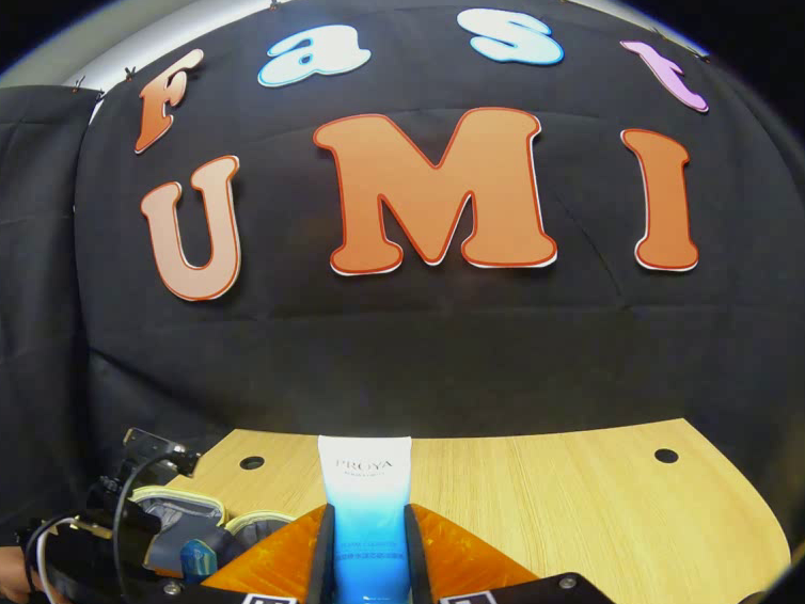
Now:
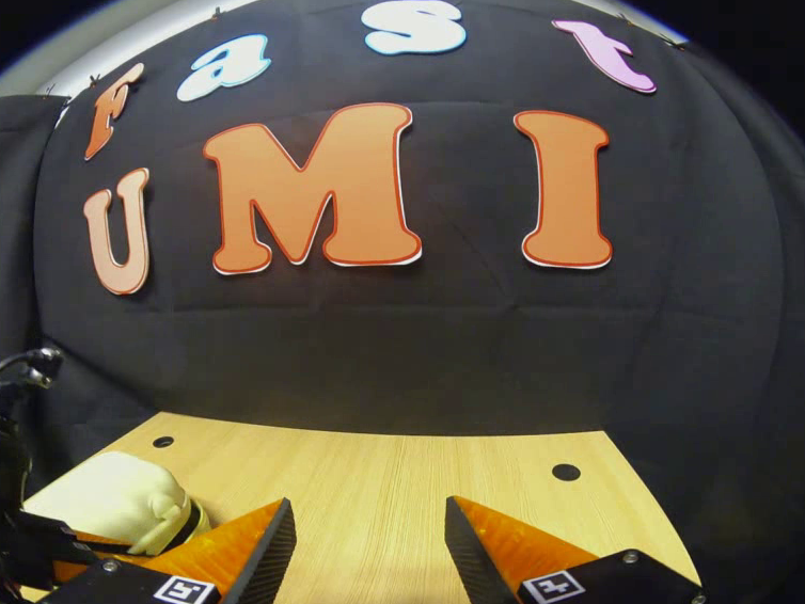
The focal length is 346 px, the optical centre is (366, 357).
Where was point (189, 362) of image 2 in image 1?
[285, 372]
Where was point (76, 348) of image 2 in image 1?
[133, 362]
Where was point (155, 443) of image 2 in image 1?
[242, 464]
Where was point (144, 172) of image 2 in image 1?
[233, 160]
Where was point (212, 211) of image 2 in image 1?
[329, 206]
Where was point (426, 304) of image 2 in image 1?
[555, 306]
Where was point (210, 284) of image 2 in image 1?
[320, 287]
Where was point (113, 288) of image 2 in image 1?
[185, 294]
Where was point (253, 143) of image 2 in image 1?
[376, 134]
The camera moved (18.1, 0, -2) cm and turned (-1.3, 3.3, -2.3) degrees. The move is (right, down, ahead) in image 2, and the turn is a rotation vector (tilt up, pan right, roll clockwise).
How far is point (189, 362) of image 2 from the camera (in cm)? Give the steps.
In image 1: (285, 372)
Lens distortion: too large to triangulate
Estimated depth: about 66.7 cm
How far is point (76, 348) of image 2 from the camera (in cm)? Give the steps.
In image 1: (133, 362)
Lens distortion: too large to triangulate
Estimated depth: about 71.6 cm
